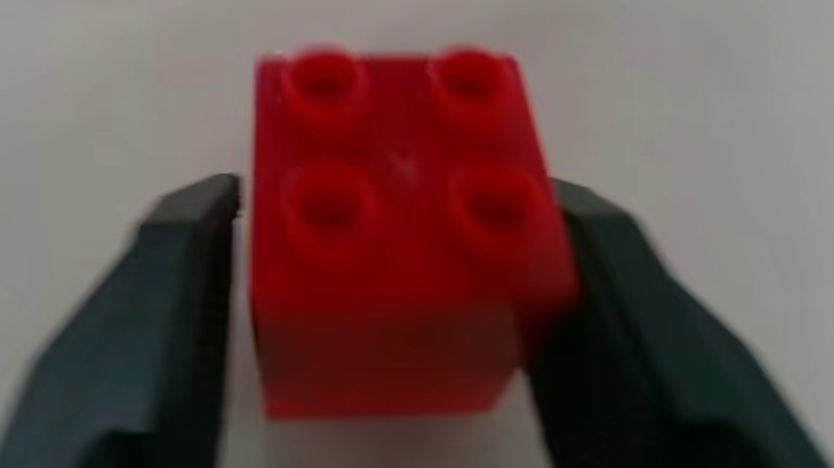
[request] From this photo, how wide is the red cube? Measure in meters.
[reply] Maybe 0.031 meters.
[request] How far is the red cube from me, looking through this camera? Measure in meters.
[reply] About 0.068 meters.
